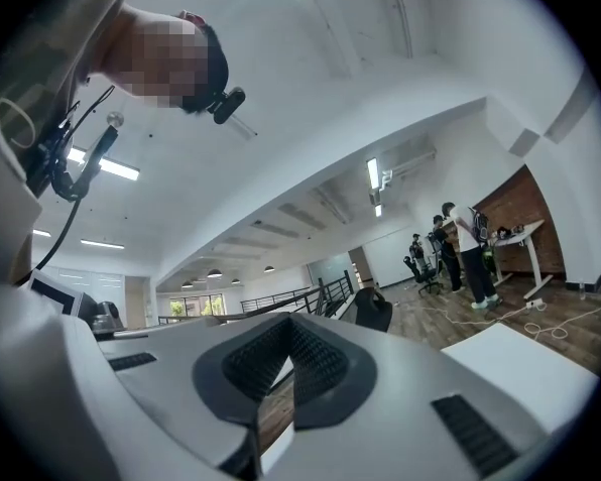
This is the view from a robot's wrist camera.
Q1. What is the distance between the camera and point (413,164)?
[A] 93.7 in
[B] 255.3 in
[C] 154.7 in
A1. A

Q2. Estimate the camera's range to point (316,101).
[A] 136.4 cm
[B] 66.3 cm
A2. A

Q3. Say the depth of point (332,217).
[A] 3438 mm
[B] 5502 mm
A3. B

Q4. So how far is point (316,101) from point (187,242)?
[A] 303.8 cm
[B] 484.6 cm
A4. A

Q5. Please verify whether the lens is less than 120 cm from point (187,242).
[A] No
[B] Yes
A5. A

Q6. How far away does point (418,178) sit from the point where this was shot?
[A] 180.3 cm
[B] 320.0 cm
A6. B

